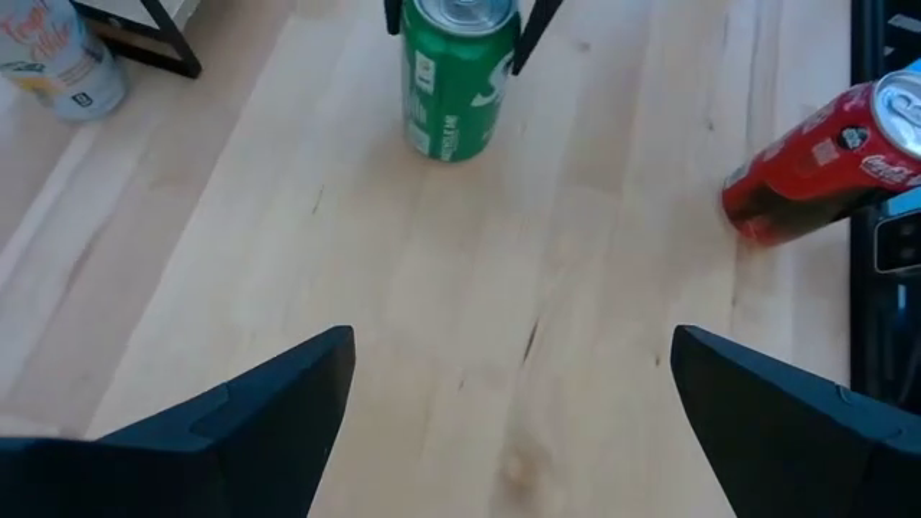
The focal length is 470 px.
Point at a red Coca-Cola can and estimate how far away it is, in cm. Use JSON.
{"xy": [842, 163], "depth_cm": 25.6}
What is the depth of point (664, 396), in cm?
30.8
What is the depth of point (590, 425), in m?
0.298
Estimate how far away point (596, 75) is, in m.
0.375
